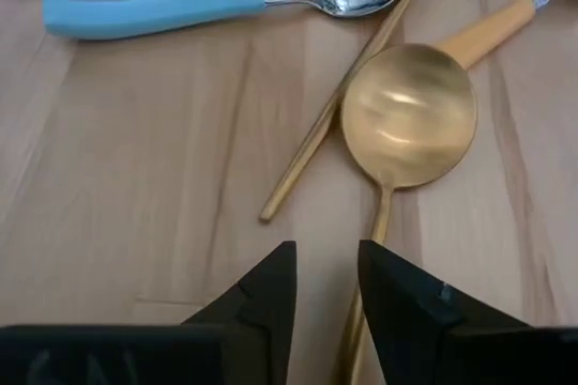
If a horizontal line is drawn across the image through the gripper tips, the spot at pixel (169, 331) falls below it.
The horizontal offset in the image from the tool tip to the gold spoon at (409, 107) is 3 cm to the right.
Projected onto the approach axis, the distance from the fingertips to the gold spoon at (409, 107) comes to 3 cm.
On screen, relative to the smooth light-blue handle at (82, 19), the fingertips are lower.
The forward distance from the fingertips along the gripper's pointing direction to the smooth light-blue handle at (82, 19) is 5 cm.
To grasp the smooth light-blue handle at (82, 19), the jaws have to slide left.
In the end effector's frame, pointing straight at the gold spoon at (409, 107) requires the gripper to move up.
